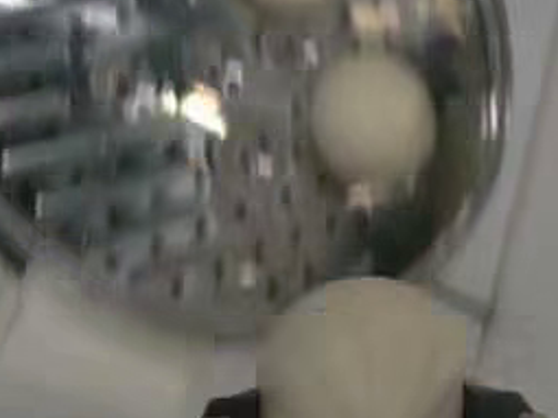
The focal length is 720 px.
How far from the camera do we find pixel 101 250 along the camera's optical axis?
35.4cm

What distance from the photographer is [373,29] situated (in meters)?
0.43

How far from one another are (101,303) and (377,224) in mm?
164

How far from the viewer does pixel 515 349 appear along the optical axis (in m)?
0.60

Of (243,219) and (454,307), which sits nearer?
(243,219)

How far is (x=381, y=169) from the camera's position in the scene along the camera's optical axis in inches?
15.75

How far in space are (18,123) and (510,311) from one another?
45.1cm

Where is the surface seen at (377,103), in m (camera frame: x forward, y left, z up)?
(0.397, -0.055, 0.057)

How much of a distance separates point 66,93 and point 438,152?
0.20 meters

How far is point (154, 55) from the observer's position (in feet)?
1.25

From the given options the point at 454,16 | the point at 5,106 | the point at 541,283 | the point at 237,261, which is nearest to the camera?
the point at 5,106

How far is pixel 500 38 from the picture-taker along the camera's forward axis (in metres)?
0.40

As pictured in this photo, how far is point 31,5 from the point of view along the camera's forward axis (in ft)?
1.18

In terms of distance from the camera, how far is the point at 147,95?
0.38 m

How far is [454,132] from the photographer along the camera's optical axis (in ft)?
1.30

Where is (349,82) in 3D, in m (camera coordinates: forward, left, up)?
(0.403, -0.040, 0.070)

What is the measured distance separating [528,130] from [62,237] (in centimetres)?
49.3

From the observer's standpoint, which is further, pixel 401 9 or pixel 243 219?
pixel 401 9

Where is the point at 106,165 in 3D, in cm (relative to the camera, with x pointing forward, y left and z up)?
(36.1, 8.4, 2.1)

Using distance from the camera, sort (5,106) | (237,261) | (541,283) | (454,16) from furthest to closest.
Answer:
(541,283)
(454,16)
(237,261)
(5,106)

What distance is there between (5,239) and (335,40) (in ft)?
0.70

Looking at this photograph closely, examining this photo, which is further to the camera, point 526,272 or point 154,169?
point 526,272

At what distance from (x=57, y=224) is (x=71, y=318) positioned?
0.211 ft
